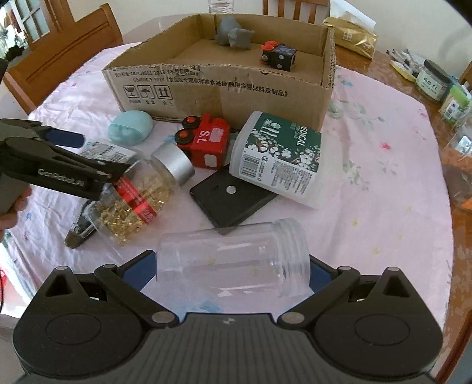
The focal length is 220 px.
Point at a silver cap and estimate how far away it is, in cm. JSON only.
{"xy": [169, 155], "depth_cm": 16.9}
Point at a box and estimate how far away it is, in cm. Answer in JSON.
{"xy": [177, 75], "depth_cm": 18.1}
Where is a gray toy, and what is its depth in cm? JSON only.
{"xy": [232, 35], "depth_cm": 27.9}
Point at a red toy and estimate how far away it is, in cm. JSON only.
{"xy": [202, 139], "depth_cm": 19.1}
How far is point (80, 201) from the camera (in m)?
0.202
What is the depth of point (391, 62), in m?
0.337
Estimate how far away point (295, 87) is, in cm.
15.4
